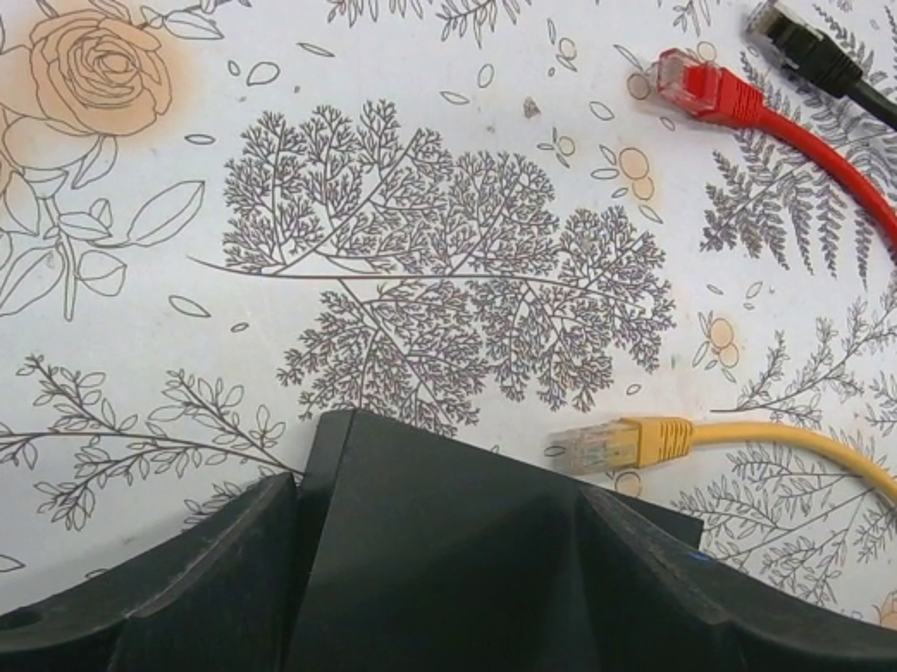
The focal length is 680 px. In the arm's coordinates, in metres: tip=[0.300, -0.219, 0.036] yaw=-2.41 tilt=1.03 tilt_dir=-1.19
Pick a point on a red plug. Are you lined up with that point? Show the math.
Red plug: at (706, 90)
Spot straight below the gripper: (440, 501)
Error right in the picture: about 0.093 m
Error up in the picture: about 0.121 m
Picture right, in the arm's axes = (cos(yaw), sin(yaw)) = (cos(-2.41), sin(-2.41)) = (-0.744, -0.668)
Picture up, in the arm's axes = (-sin(yaw), cos(yaw)) = (0.668, -0.744)
Move = error right * picture right + error up * picture up = 0.093 * (-0.744, -0.668) + 0.121 * (0.668, -0.744) = (0.012, -0.152) m
Goal = tip + move = (0.300, -0.219) + (0.012, -0.152) = (0.312, -0.371) m
Length of the move = sqrt(0.012^2 + (-0.152)^2) = 0.152 m
Lined up (within 0.02 m)? 0.152 >= 0.02, so no
